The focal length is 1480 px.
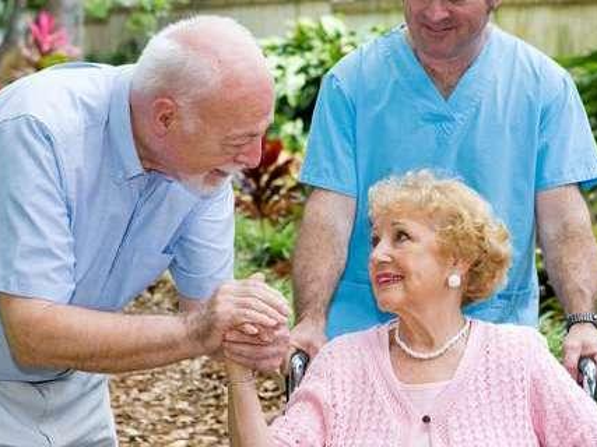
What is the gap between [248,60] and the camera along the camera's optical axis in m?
2.65

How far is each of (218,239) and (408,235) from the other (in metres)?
0.41

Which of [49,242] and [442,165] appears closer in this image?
[49,242]

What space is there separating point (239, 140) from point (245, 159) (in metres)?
0.06

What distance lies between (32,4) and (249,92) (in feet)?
89.2

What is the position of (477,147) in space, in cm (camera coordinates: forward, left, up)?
(362, -44, 19)

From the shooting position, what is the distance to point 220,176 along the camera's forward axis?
2.80 m

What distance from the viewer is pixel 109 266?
2934 millimetres

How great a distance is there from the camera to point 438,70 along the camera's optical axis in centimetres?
370

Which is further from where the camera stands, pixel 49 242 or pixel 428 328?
pixel 428 328

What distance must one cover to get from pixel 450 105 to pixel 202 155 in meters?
1.11

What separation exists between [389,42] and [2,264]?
1.48 meters

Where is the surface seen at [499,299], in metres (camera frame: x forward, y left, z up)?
(3.66, -0.50, -0.19)

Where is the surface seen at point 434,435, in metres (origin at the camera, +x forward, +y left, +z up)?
(3.12, -0.29, -0.45)

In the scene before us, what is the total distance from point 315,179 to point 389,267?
547 mm

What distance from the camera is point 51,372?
2.98 m

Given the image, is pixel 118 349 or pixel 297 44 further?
pixel 297 44

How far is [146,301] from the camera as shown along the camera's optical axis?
7243mm

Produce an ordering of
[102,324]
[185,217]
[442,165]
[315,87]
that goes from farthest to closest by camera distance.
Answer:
[315,87]
[442,165]
[185,217]
[102,324]

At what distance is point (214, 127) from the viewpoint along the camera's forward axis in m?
2.66

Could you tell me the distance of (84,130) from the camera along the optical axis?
108 inches

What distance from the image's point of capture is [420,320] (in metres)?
3.19

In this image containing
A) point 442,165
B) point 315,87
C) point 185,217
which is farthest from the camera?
point 315,87
